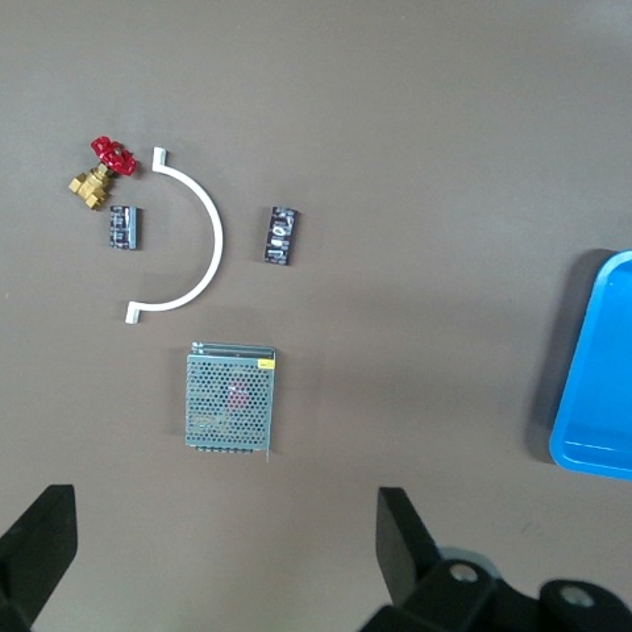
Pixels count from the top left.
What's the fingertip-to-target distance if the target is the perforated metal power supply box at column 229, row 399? My estimate: 42.3 centimeters.
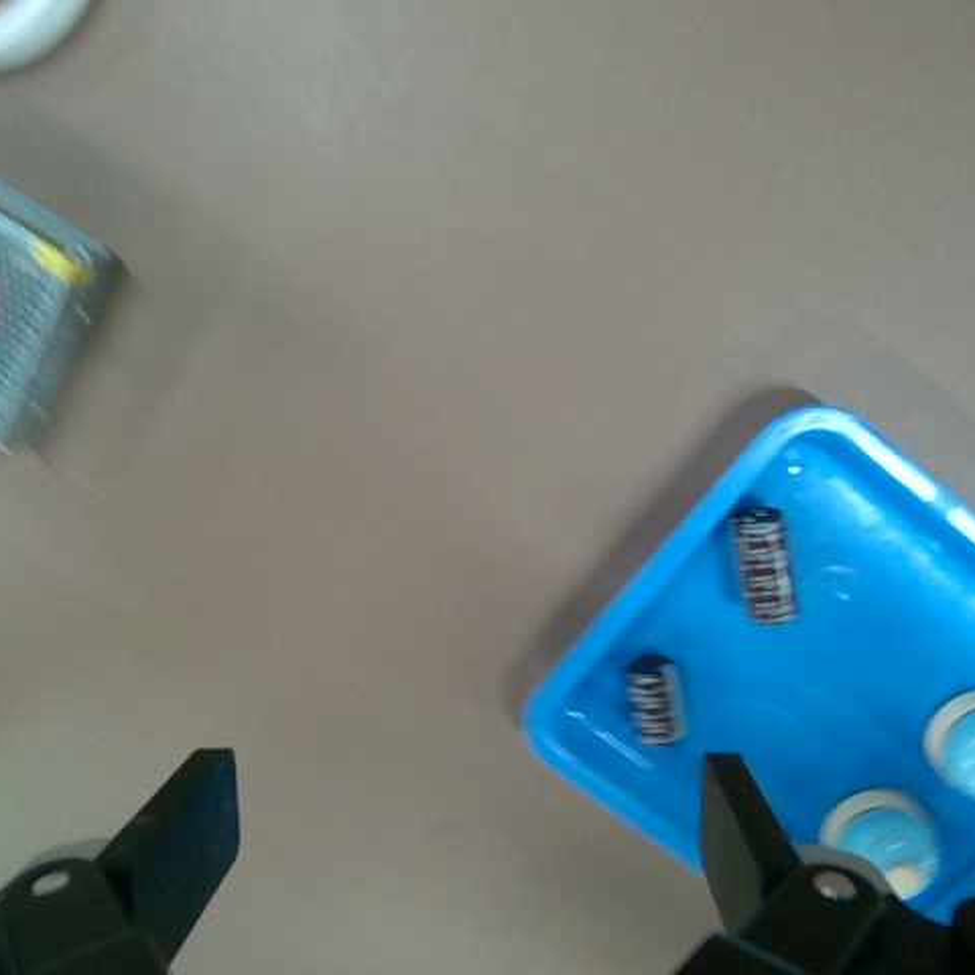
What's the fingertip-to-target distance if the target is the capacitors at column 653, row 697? My estimate: 30.7 centimeters.
